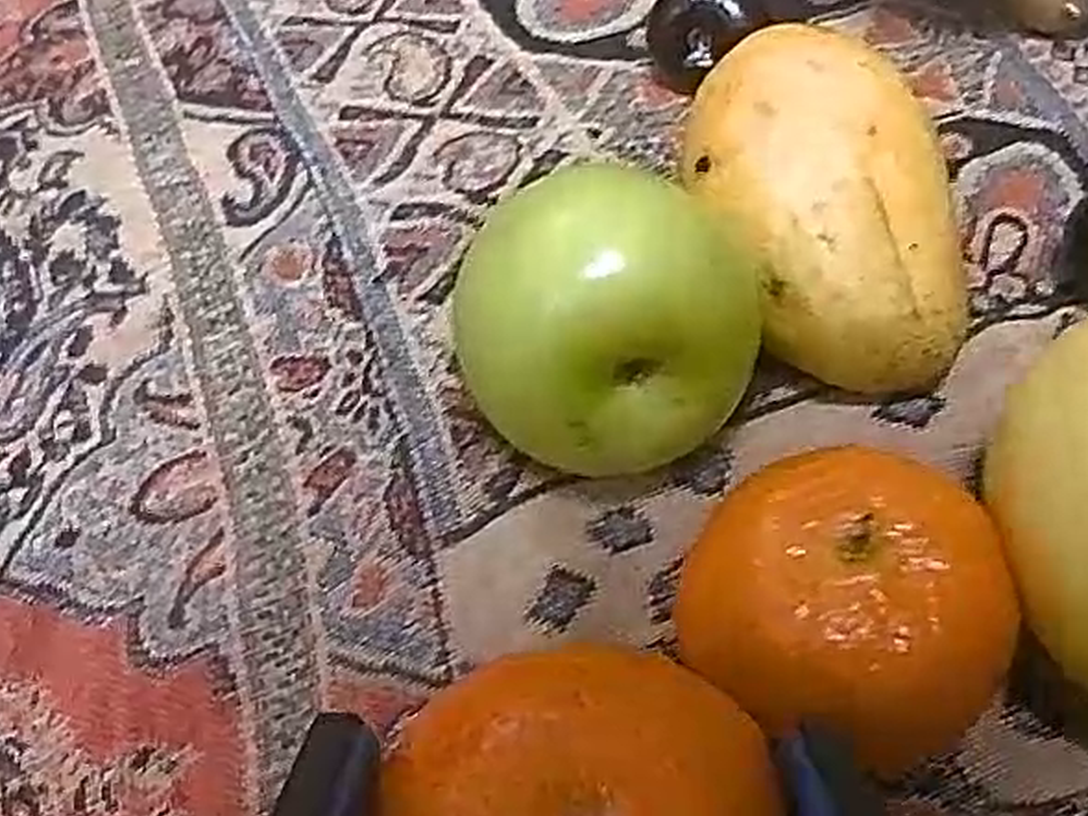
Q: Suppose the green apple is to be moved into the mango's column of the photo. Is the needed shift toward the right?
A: Yes.
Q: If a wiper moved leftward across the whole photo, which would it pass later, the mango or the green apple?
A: The green apple.
